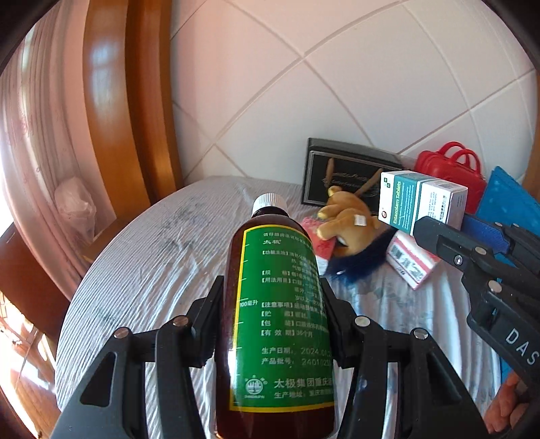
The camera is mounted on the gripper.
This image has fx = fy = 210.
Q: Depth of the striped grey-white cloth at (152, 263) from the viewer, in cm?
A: 40.8
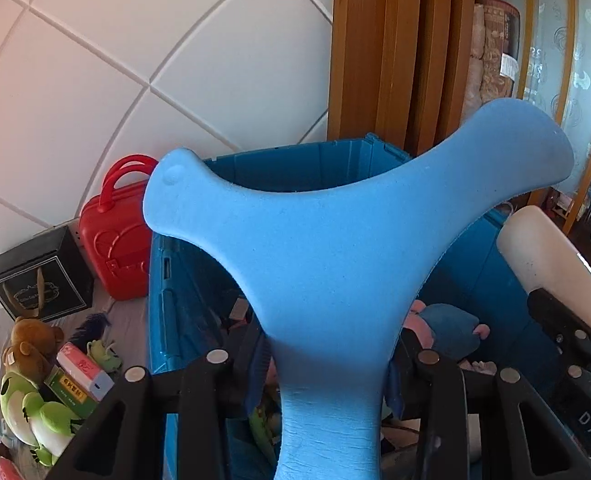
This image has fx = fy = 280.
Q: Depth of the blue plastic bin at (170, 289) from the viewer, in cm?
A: 21.4
